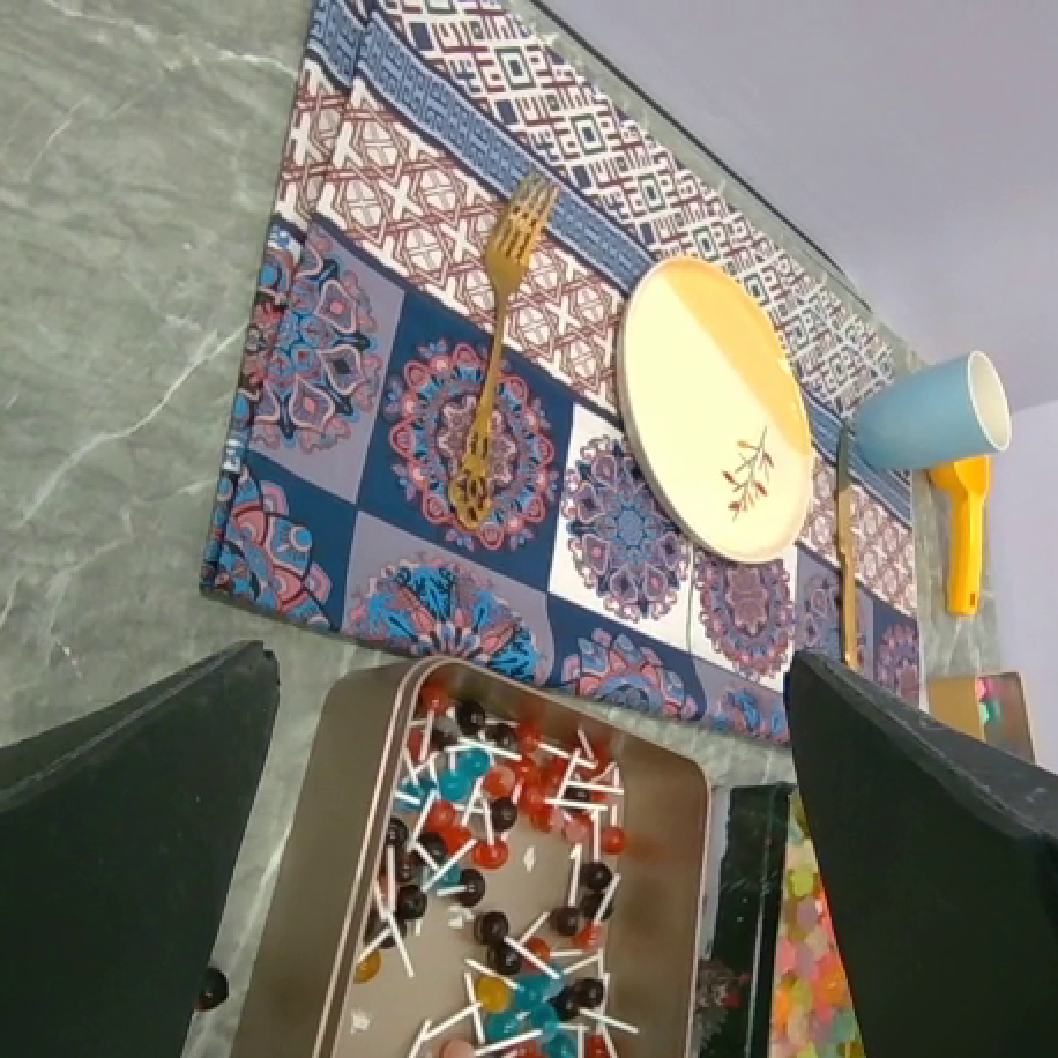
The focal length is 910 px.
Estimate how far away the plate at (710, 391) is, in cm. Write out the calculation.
Real size ≈ 20.6 cm
Edge pixels: (656, 266), (772, 558)
Size in pixels = sqrt((772 - 656)^2 + (558 - 266)^2) = 314 px
Depth = focal length * real size / size in pixels = 910 * 20.6 / 314 = 59.7 cm
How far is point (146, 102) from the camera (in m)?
0.360
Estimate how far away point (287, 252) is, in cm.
38.8
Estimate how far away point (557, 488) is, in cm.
48.6
